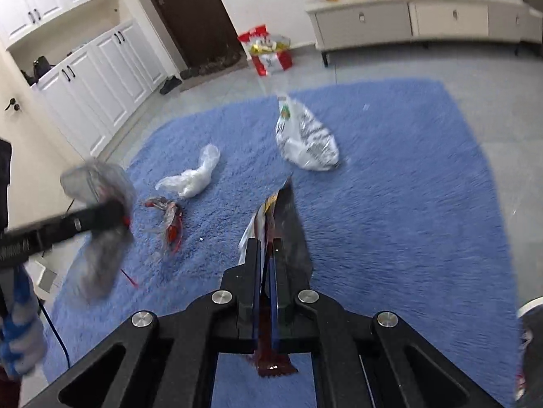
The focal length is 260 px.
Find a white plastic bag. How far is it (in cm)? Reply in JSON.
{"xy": [305, 142], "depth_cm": 29.0}
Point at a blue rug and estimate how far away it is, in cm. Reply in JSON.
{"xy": [403, 227], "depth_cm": 20.4}
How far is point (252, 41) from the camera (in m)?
1.600
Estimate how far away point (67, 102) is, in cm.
147.3
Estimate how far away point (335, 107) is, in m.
0.358
